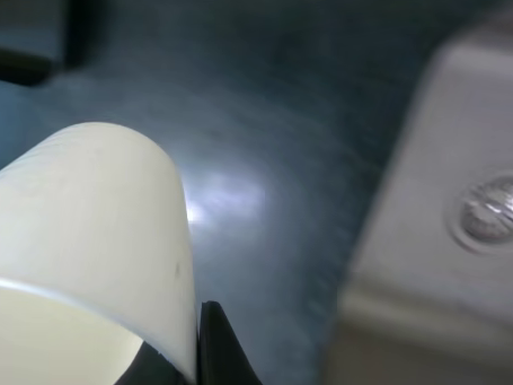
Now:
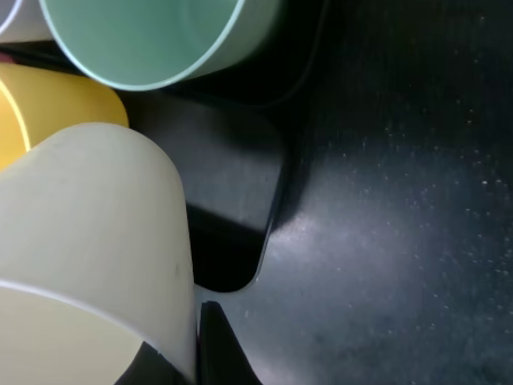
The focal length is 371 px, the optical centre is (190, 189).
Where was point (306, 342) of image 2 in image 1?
hidden
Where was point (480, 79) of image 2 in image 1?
out of view
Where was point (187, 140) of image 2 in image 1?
[6, 0]
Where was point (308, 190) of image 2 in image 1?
[91, 27]
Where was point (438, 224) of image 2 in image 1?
[166, 37]
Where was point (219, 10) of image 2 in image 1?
out of view
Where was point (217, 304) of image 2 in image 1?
on the gripper
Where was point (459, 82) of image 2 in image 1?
out of view
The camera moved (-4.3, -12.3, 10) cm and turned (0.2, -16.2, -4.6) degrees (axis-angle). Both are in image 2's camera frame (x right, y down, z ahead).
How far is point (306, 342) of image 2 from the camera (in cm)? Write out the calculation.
In image 1: hidden, so can't triangulate
Depth by eye ≈ 20.7 cm
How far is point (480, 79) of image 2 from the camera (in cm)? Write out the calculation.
In image 1: out of view, so can't triangulate
Depth by eye ≈ 14.2 cm
